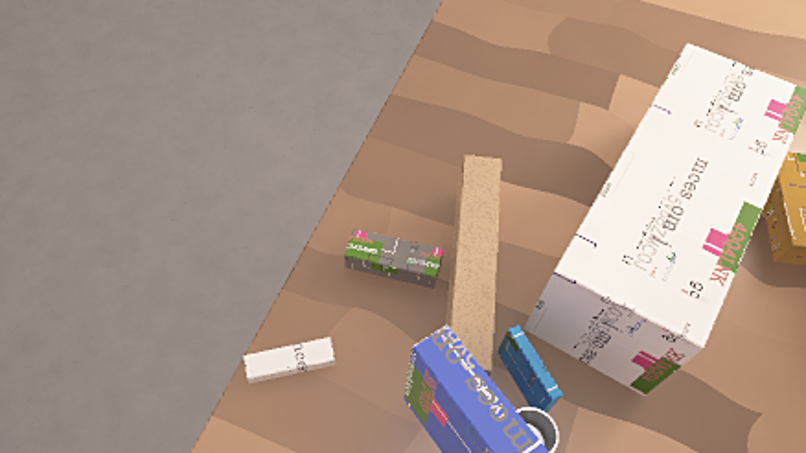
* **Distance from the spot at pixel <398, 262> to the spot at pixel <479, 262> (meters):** 0.063 metres
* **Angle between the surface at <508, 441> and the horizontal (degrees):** 0°
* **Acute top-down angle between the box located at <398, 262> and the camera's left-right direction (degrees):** 14°
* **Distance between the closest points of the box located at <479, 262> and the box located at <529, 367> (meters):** 0.010 metres
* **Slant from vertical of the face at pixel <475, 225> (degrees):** 90°
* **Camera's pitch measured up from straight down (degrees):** 33°
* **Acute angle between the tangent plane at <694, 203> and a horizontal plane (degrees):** 0°
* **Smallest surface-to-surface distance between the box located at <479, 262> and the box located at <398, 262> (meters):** 0.007 metres
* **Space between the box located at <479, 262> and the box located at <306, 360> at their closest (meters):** 0.074 metres
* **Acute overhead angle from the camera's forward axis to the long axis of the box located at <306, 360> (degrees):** 71°
